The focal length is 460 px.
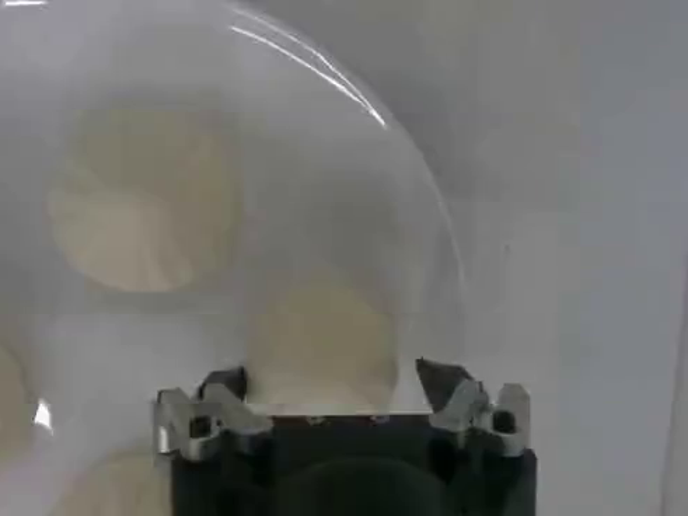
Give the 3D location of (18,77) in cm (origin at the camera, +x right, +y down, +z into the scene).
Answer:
(-13.1, -7.2, 17.4)

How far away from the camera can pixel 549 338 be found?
28.2 centimetres

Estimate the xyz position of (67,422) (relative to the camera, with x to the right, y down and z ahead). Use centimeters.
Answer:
(-12.3, 7.3, 19.3)

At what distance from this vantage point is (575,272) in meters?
0.286

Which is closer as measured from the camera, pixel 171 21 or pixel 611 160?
pixel 171 21

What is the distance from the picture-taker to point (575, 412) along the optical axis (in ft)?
0.949

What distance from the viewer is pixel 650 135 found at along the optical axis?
0.992 feet

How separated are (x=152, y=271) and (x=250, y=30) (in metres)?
0.114

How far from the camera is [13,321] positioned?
185 millimetres

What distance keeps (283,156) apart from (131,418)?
140 mm

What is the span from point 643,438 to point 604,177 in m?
0.171

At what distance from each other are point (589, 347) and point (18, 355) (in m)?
0.311

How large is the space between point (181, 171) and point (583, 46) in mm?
249

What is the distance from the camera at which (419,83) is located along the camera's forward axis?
251 mm

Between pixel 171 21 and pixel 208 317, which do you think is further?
pixel 208 317

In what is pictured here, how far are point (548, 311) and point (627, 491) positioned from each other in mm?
136

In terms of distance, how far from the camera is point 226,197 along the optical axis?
211 mm

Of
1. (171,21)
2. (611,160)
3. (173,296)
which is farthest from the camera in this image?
(611,160)

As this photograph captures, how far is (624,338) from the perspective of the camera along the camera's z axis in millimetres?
300

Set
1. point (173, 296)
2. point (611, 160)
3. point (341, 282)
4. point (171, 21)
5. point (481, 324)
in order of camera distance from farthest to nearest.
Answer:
point (611, 160), point (481, 324), point (341, 282), point (173, 296), point (171, 21)

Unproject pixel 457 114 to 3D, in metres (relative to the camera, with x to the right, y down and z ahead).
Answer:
(0.062, -0.080, 0.259)

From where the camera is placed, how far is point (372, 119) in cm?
21.5
